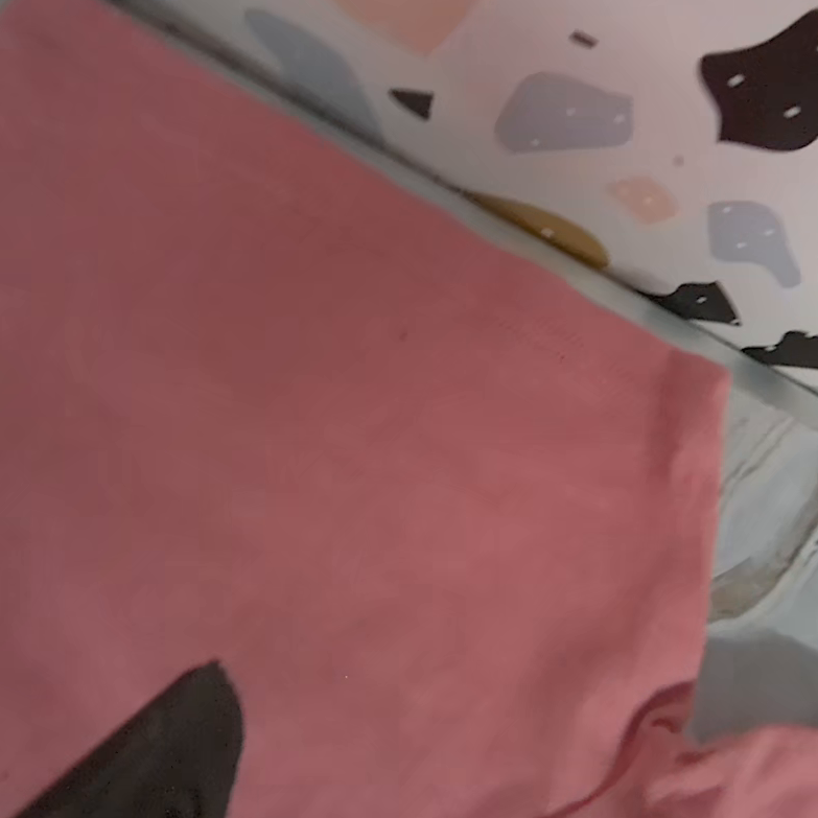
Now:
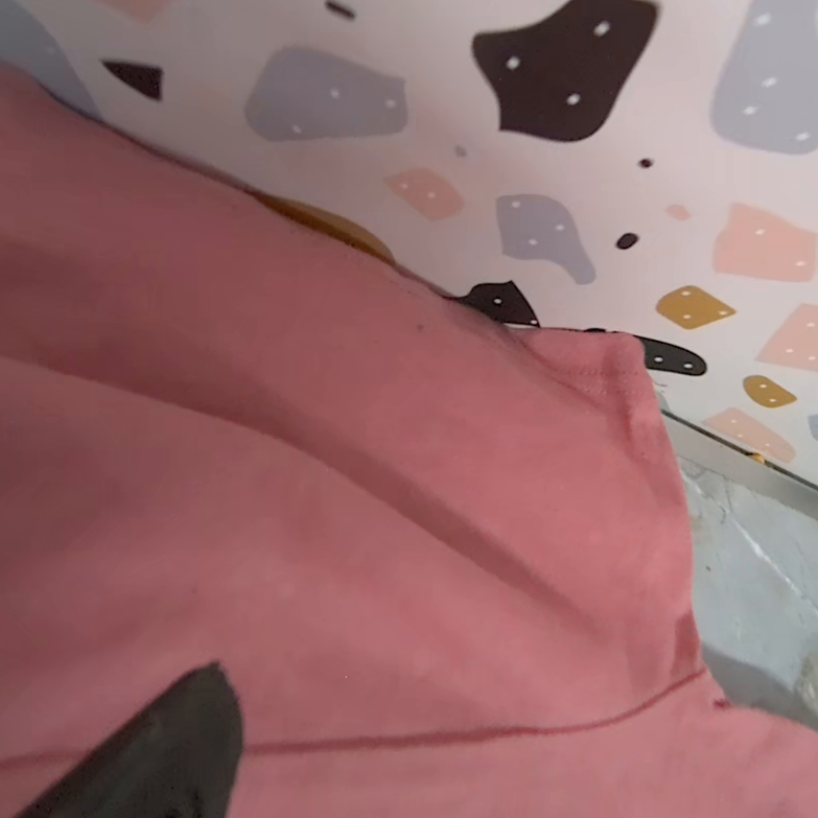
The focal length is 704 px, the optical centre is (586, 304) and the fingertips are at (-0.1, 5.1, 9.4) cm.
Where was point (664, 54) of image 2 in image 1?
out of view
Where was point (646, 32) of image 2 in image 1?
out of view
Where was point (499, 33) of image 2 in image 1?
[725, 54]
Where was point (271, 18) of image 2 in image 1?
[524, 49]
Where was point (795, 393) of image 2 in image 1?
out of view
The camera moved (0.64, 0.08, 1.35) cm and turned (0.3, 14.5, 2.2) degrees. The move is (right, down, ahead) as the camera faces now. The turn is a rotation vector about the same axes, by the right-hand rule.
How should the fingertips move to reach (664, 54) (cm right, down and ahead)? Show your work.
Match in image 1: out of view, so can't triangulate
Depth by eye: about 14.4 cm
Right of the camera: about 1.6 cm
Down from the camera: about -4.8 cm
From the fingertips = (right, down, depth) - fingertips = (1.6, -4.8, 14.4) - (-0.1, 5.1, 9.4) = (1.7, -9.9, 5.0) cm
Would the fingertips close on that exact spot? no
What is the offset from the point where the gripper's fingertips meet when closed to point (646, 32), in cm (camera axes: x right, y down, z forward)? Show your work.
Match in image 1: out of view, so can't triangulate
Depth by eye: about 13.9 cm
Right of the camera: about 1.2 cm
Down from the camera: about -5.0 cm
From the fingertips = (right, down, depth) - fingertips = (1.2, -5.0, 13.9) - (-0.1, 5.1, 9.4) = (1.3, -10.1, 4.5) cm
Would the fingertips close on that exact spot? no
